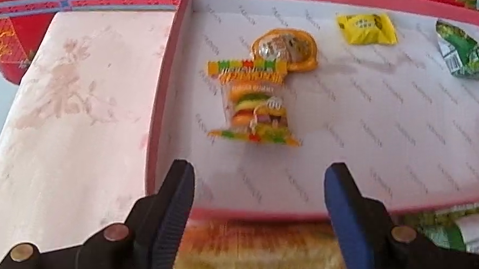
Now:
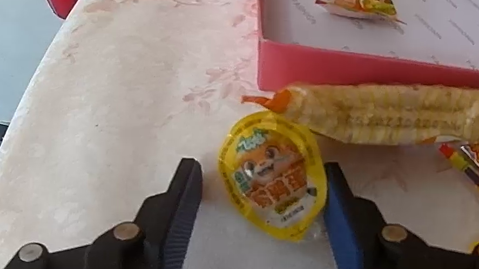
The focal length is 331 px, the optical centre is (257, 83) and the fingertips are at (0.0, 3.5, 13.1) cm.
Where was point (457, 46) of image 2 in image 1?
[362, 152]
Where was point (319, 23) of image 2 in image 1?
[218, 145]
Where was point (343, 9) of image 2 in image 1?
[233, 138]
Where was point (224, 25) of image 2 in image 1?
[134, 147]
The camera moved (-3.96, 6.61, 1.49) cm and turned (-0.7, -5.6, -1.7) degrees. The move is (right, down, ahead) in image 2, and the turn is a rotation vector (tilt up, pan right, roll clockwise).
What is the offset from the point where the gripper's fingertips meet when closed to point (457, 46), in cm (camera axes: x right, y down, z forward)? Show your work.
Match in image 1: (362, 152)
Lens distortion: too large to triangulate
Depth ≈ 17.5 cm
Right of the camera ≈ 12.3 cm
Down from the camera ≈ -2.3 cm
Offset = (right, down, depth) − fingertips = (12.3, -2.3, 17.5) − (0.0, 3.5, 13.1) = (12.3, -5.8, 4.4) cm
Between the fingers? no
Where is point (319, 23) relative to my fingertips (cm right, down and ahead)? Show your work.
Match in image 1: (218, 145)
Lens distortion: small
Without the rotation = (218, 145) rotated by (0.7, 5.6, 1.7) degrees = (249, 140)
Parallax in y = 140 − 23 = 117 px
Pixels from centre = 140 − 83 = 57 px
Depth = (focal length × move down − pixels from centre × move ahead) / parallax = (331 × 6.61 − 57 × 1.49) / 117 = (2187.91 − 84.93) / 117 = 2102.98 / 117 = 18.0 cm
Right of the camera = (x − centre x) × depth / focal length = (319 − 257) × 18.0 / 331 = 3.4 cm
Down from the camera = (y − centre y) × depth / focal length = (23 − 83) × 18.0 / 331 = -3.3 cm
Offset = (right, down, depth) − fingertips = (3.4, -3.3, 18.0) − (0.0, 3.5, 13.1) = (3.4, -6.8, 4.9) cm
Between the fingers? no
